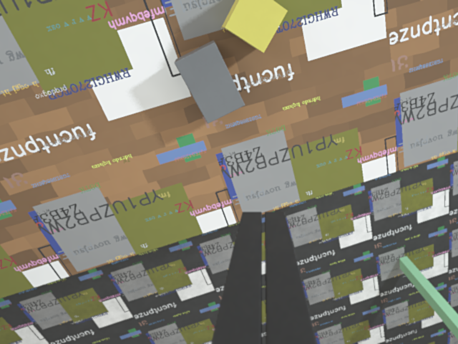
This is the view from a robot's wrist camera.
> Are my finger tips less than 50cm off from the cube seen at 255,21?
yep
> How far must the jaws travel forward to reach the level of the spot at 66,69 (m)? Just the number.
0.284
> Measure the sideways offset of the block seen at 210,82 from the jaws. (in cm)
left: 6.0
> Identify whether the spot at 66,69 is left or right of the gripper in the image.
left
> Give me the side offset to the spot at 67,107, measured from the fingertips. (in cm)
left: 23.3
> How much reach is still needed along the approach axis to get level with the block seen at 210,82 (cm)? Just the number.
27.6
